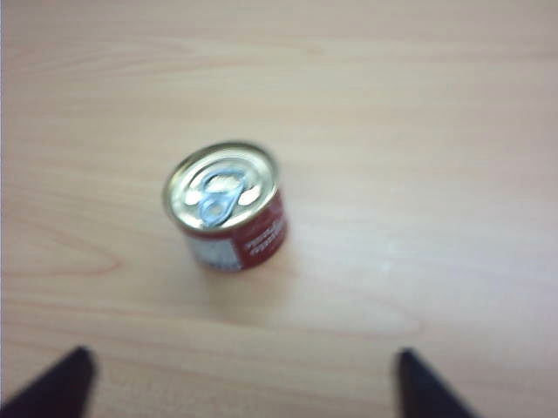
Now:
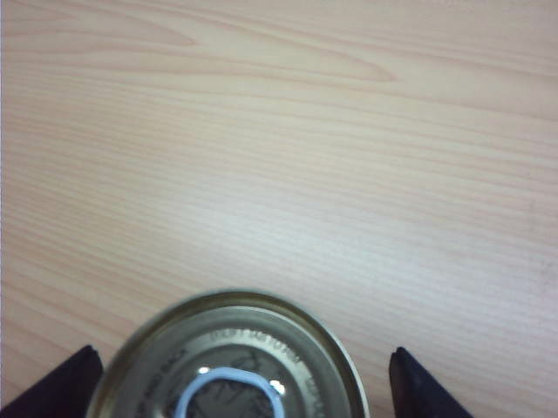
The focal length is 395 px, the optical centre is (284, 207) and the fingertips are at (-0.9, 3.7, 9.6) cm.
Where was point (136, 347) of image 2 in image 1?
[186, 162]
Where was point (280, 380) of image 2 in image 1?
[245, 169]
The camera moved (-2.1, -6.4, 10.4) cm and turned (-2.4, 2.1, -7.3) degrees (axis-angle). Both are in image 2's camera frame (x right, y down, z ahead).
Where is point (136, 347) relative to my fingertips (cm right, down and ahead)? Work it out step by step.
Match in image 1: (186, 162)
Lens distortion: small
Corrected for the turn = (186, 162) rotated by (2.4, -2.1, 7.3) degrees = (178, 131)
Shift in y = 131 - 347 = -216 px
Pixels from centre = 131 - 207 = -76 px
Depth = (focal length · move down - pixels from centre · move ahead) / shift = (395 · (-6.4) - (-76) · 10.4) / (-216) = (-2528 - (-790.4)) / (-216) = -1737.6 / (-216) = 8.0 cm
Right of the camera = (x - centre x) · depth / focal length = (136 - 284) · 8.0 / 395 = -3.0 cm
Down from the camera = (y - centre y) · depth / focal length = (347 - 207) · 8.0 / 395 = 2.8 cm
From the fingertips = (right, down, depth) - fingertips = (-3.0, 2.8, 8.0) - (-0.9, 3.7, 9.6) = (-2.1, -0.9, -1.6) cm
Between the fingers? maybe
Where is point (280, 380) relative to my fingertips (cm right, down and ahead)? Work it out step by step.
Match in image 1: (245, 169)
Lens distortion: small
Corrected for the turn = (245, 169) rotated by (2.4, -2.1, 7.3) degrees = (236, 146)
Shift in y = 146 - 380 = -234 px
Pixels from centre = 146 - 207 = -61 px
Depth = (focal length · move down - pixels from centre · move ahead) / shift = (395 · (-6.4) - (-61) · 10.4) / (-234) = (-2528 - (-634.4)) / (-234) = -1893.6 / (-234) = 8.1 cm
Right of the camera = (x - centre x) · depth / focal length = (280 - 284) · 8.1 / 395 = -0.1 cm
Down from the camera = (y - centre y) · depth / focal length = (380 - 207) · 8.1 / 395 = 3.5 cm
From the fingertips = (right, down, depth) - fingertips = (-0.1, 3.5, 8.1) - (-0.9, 3.7, 9.6) = (0.8, -0.2, -1.5) cm
Between the fingers? yes
